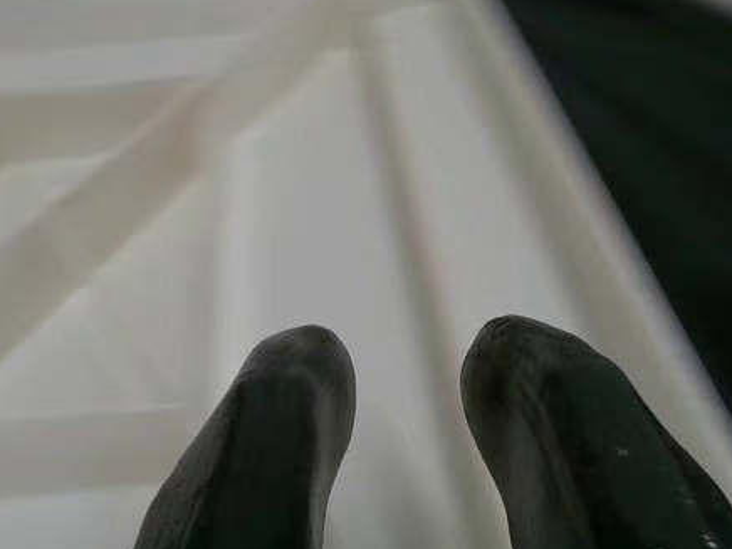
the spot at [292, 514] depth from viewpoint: 61 mm
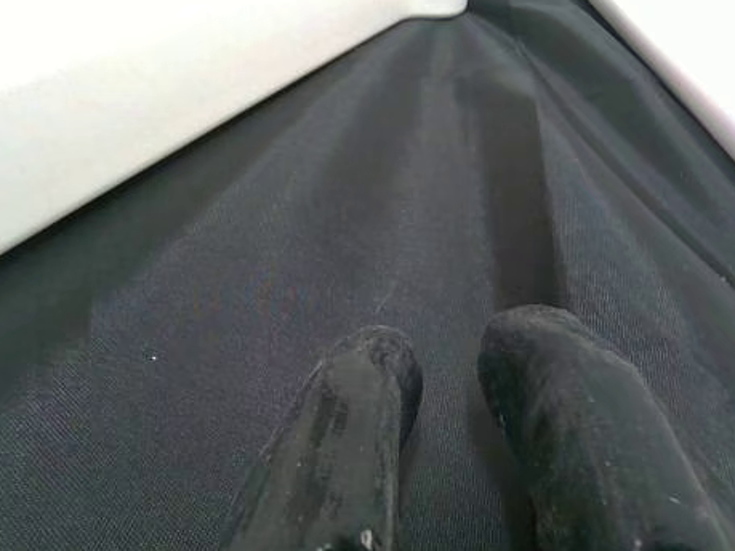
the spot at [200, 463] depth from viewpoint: 113 mm
